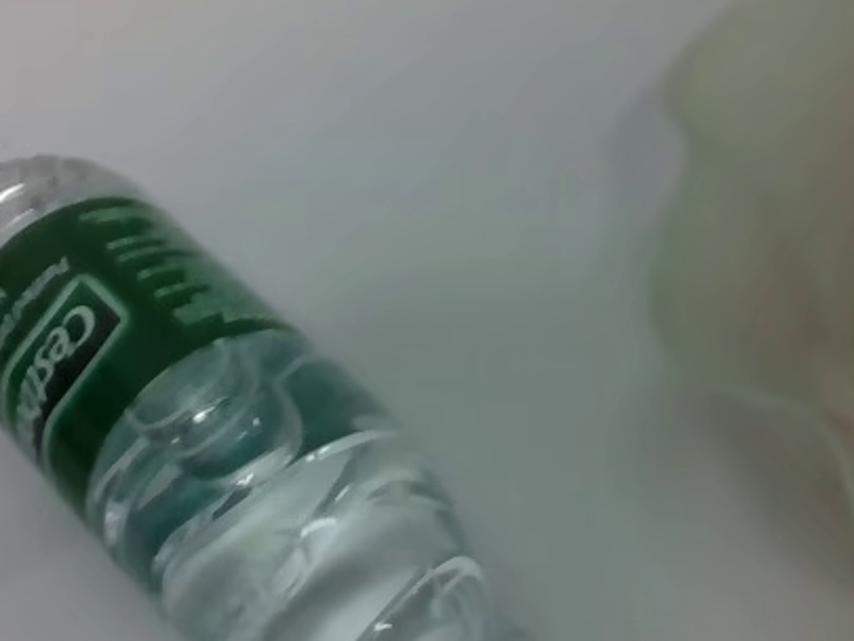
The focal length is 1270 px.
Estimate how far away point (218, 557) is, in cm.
22.7
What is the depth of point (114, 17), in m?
0.40
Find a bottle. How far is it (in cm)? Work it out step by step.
Pixel: (233, 467)
Endpoints: (153, 595), (369, 397)
Size in pixels = sqrt((369 - 153)^2 + (595 - 397)^2) = 293 px
Actual size ≈ 5.4 cm
Depth = focal length * actual size / size in pixels = 1270 * 5.4 / 293 = 23.4 cm
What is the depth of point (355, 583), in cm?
22.1
